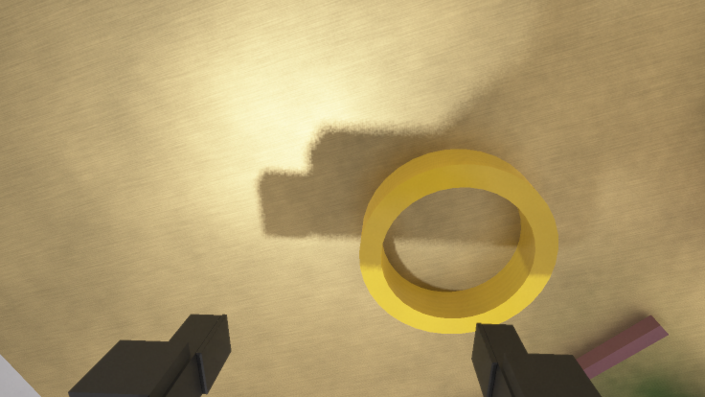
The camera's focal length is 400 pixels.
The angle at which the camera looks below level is 66°.
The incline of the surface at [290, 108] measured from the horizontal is 0°.
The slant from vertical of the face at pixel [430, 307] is 0°.
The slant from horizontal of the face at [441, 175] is 0°.
